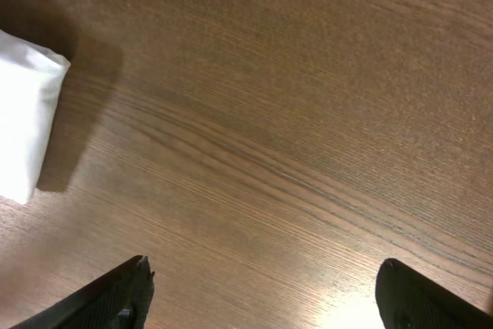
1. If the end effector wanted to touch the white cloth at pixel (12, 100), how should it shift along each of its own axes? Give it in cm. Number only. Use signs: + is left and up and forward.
20.6, 1.8, 16.5
